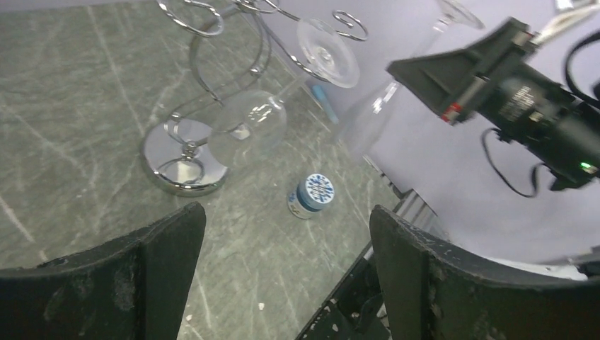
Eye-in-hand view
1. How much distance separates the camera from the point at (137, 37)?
59.6cm.
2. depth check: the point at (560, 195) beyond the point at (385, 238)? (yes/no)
Yes.
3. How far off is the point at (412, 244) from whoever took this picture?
9.2cm.
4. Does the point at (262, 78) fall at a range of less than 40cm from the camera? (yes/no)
No.
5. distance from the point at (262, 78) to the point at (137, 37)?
26.5cm.
